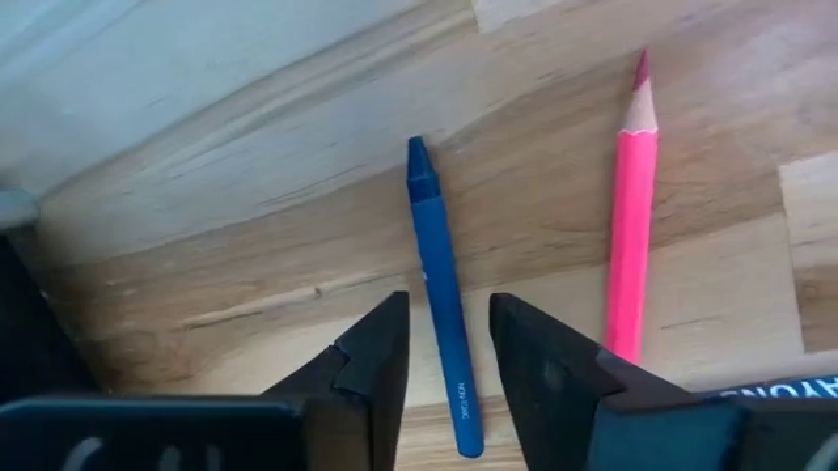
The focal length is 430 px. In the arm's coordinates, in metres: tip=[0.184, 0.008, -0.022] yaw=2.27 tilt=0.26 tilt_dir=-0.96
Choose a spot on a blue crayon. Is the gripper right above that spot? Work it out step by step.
Blue crayon: at (439, 301)
Where the gripper would land: (461, 313)
Gap right in the picture ≈ -0.005 m
Gap up in the picture ≈ 0.007 m
Picture right, in the arm's axes = (cos(yaw), sin(yaw)) = (cos(2.27), sin(2.27)) = (-0.644, 0.765)
Picture up, in the arm's axes = (-sin(yaw), cos(yaw)) = (-0.765, -0.644)
Move = gap right × picture right + gap up × picture up = -0.005 × (-0.644, 0.765) + 0.007 × (-0.765, -0.644) = (-0.002, -0.008) m
New position = tip + move = (0.184, 0.008) + (-0.002, -0.008) = (0.182, 0.000) m
Length of the move = √((-0.002)² + (-0.008)²) = 0.008 m
Lined up (within 0.02 m)? 0.008 < 0.02, so yes
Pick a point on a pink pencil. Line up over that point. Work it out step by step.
Pink pencil: at (629, 224)
Where the gripper would land: (461, 313)
Gap right in the picture ≈ 0.034 m
Gap up in the picture ≈ 0.029 m
Picture right, in the arm's axes = (cos(yaw), sin(yaw)) = (cos(2.27), sin(2.27)) = (-0.644, 0.765)
Picture up, in the arm's axes = (-sin(yaw), cos(yaw)) = (-0.765, -0.644)
Move = gap right × picture right + gap up × picture up = 0.034 × (-0.644, 0.765) + 0.029 × (-0.765, -0.644) = (-0.044, 0.007) m
New position = tip + move = (0.184, 0.008) + (-0.044, 0.007) = (0.140, 0.015) m
Length of the move = √((-0.044)² + 0.007²) = 0.045 m
Lined up before the move (within 0.02 m)? 0.045 ≥ 0.02, so no
